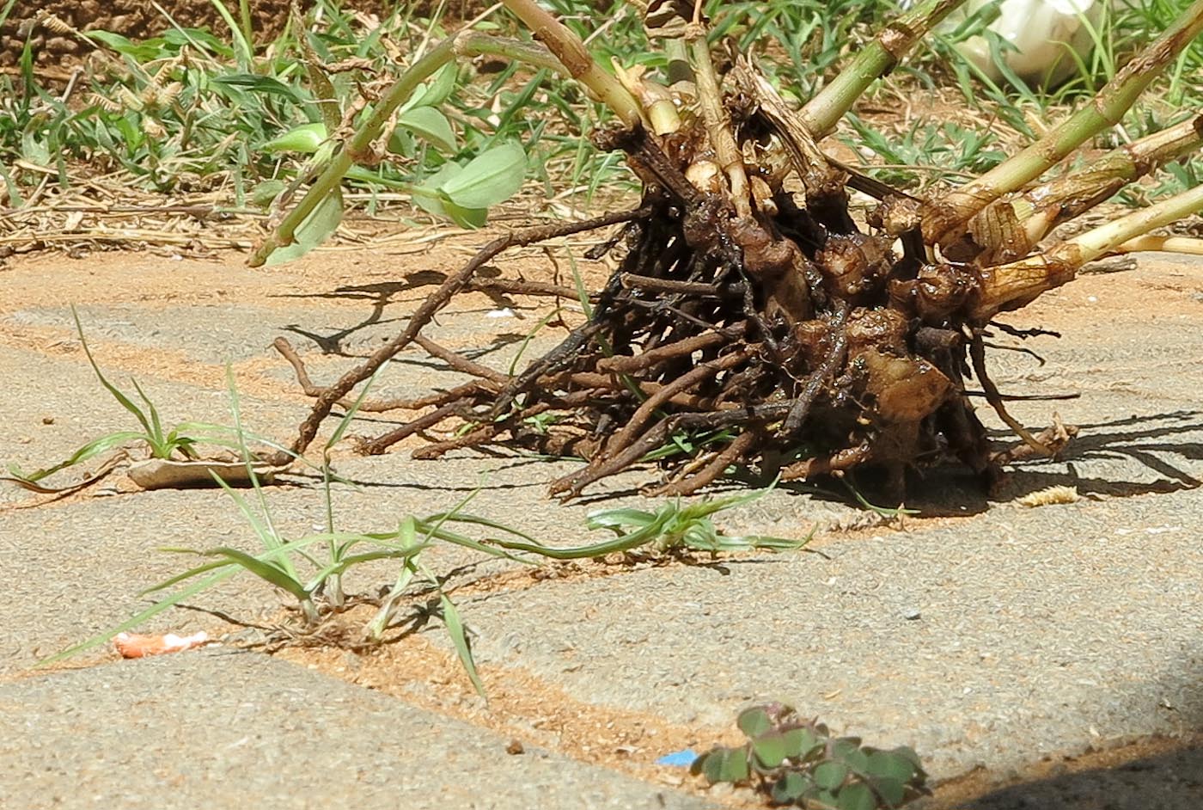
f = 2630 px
The clump of grass at (408, 550) closer than 800 mm to the lens? (Y/N)
=> Y
Not the pixel distance, the real one: how far is the green plant stem at (388, 108) from the grass blade at (137, 619)? Give it in millimeters. Roughly is fine. Reply in plain English.
=> My estimate is 232 mm.
Guess how far the brown root at (740, 331) is from the lens. Give it in millimeters. Roughly is fine. Reply in plain English.
=> I'd estimate 749 mm.
What's the range from the camera to the green plant stem at (388, 108)? Give it in millimeters. Roughly is fine. Reply in plain English.
=> Roughly 803 mm.
Please determine how far apart the clump of grass at (408, 550) and the brown root at (740, 331) are. Give it in millimeters. Roughly is fine. Reply in plain English.
=> It comes to 149 mm.
Compared with the green leaf at (107, 383), is the grass blade at (137, 619) closer to the camera? (Y/N)
=> Y
Depth estimate for point (998, 654), please. Give it in millimeters. Roughly is fine. Reply in plain English.
=> It's 632 mm away.
How far back from the lens is point (731, 659)? Give it in millimeters. Roughly is fine. Reply in plain English.
=> Roughly 629 mm from the viewpoint.
